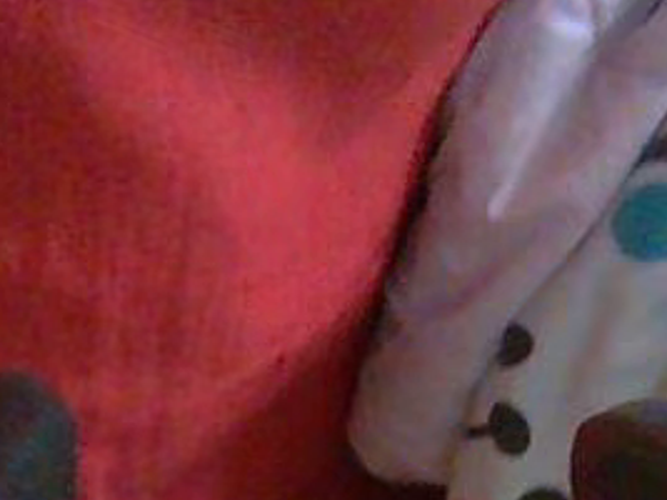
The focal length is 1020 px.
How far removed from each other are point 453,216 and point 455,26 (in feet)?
0.279

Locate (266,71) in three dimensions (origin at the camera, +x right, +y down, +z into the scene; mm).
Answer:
(-14, -35, 205)

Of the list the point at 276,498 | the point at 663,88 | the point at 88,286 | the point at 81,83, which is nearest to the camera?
the point at 81,83

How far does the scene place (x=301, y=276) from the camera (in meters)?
0.283

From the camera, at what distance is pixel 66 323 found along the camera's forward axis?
0.703ft

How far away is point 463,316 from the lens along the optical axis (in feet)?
1.192

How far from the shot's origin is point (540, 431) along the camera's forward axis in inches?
14.04

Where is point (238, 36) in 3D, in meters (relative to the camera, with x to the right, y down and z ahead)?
(-0.018, -0.039, 0.191)

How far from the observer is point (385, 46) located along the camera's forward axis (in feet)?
0.802

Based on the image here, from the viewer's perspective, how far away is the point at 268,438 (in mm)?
340

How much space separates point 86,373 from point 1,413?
148mm

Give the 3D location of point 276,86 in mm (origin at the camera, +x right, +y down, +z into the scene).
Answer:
(-12, -33, 213)

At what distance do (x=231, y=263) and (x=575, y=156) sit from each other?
5.63 inches

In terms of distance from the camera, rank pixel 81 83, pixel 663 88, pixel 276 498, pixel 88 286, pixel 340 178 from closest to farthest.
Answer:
pixel 81 83
pixel 88 286
pixel 340 178
pixel 663 88
pixel 276 498

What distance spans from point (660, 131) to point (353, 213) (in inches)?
4.25

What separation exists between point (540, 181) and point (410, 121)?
0.194ft

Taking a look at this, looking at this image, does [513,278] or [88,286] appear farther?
[513,278]

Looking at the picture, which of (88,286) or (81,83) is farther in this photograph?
(88,286)

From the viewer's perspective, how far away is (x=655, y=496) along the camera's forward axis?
87mm

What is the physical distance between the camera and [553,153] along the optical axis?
338mm

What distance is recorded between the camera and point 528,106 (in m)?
0.335

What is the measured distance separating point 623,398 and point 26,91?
0.773 ft

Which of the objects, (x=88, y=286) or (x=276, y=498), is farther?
(x=276, y=498)
